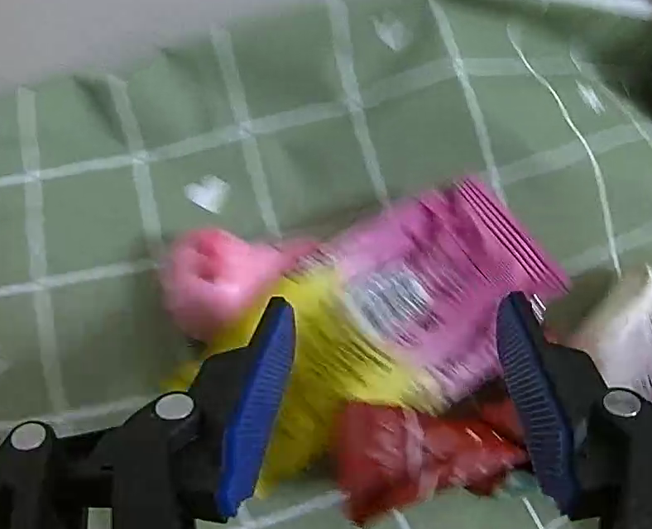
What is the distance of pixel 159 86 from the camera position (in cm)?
19.2

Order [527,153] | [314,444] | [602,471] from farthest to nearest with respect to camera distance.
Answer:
[527,153] > [314,444] > [602,471]

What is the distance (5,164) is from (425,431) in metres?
0.19

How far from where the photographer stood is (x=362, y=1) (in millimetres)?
182

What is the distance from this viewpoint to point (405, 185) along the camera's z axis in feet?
0.67

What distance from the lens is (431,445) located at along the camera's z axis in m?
0.14

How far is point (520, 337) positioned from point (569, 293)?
12.7 centimetres

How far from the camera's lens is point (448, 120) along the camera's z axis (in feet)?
0.64

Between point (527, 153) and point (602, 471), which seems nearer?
point (602, 471)

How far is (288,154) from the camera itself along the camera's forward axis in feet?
0.68

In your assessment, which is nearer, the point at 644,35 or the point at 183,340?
the point at 183,340

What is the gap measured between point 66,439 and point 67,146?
148 mm

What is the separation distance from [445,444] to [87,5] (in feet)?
0.65

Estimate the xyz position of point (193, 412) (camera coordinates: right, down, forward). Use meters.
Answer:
(-0.023, 0.025, 0.082)

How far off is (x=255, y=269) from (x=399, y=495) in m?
0.08

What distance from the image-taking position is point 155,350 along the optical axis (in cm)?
16.8

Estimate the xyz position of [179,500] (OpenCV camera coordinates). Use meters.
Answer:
(-0.022, 0.034, 0.066)

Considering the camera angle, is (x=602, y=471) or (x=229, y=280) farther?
(x=229, y=280)

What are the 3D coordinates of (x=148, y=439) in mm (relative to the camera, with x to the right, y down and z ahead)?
(-29, 29, 75)

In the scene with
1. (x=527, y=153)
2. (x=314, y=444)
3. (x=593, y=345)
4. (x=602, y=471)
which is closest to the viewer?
(x=602, y=471)

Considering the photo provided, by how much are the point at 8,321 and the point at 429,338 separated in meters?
0.15

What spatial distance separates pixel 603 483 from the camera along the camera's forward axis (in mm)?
64

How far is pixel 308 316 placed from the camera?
0.15m
